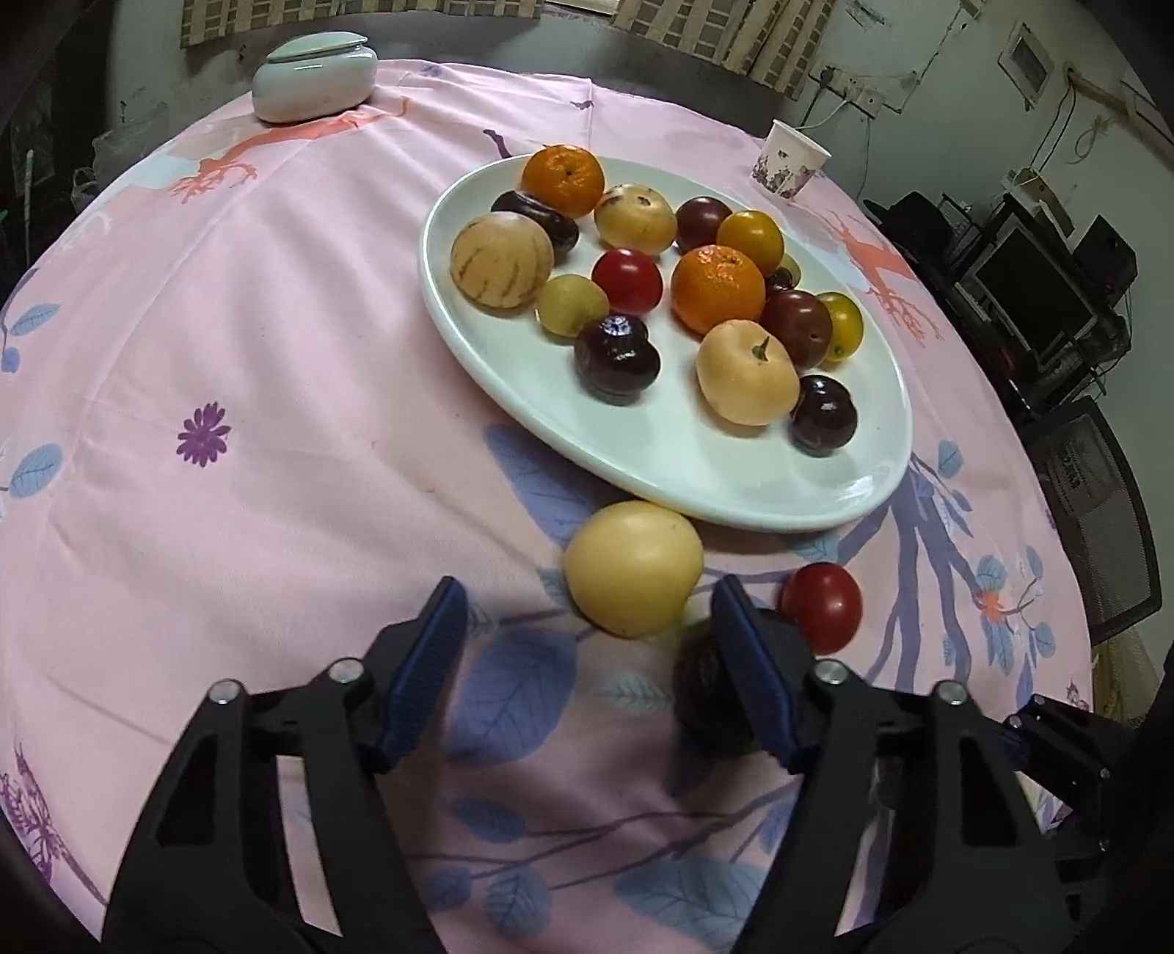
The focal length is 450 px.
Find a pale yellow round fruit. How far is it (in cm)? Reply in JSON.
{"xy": [632, 567], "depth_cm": 11.4}
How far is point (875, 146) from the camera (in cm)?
86.2
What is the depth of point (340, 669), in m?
0.072
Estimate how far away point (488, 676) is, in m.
0.112
